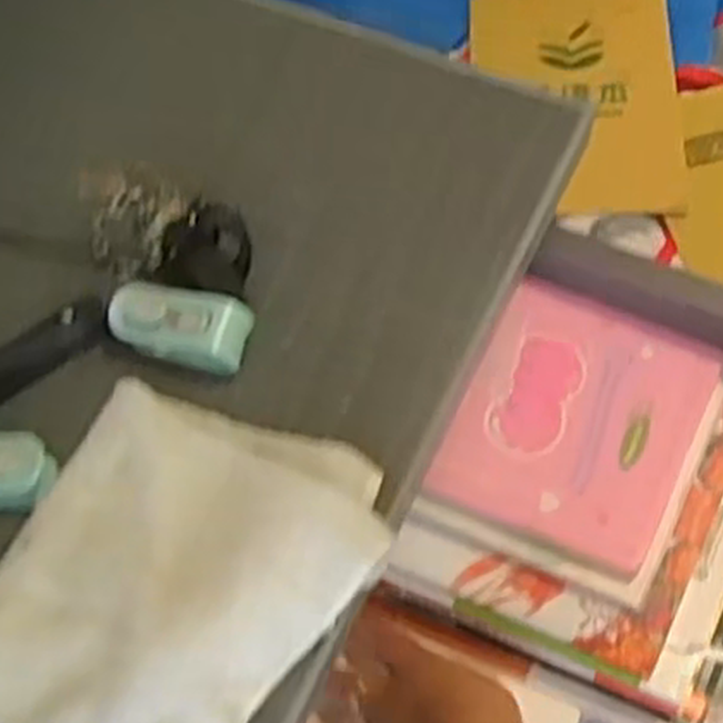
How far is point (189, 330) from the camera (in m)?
0.432
